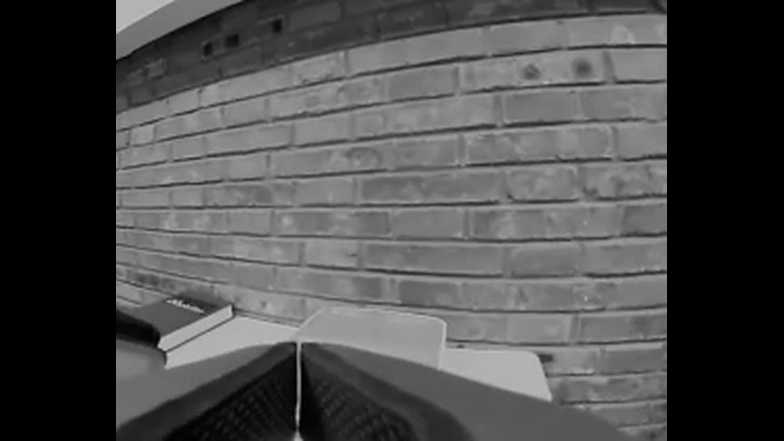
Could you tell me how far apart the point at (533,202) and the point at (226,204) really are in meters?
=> 0.571m.
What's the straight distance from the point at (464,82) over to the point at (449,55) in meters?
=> 0.051m.
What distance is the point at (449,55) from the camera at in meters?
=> 0.476m.
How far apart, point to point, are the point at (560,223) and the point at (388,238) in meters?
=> 0.273m.
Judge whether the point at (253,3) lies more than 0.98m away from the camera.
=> No.
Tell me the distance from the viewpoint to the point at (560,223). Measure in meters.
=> 0.489m.
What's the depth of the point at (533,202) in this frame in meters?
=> 0.492m.
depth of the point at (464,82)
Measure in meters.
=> 0.480m.
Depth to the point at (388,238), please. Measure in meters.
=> 0.547m.
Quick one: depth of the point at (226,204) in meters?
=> 0.603m.
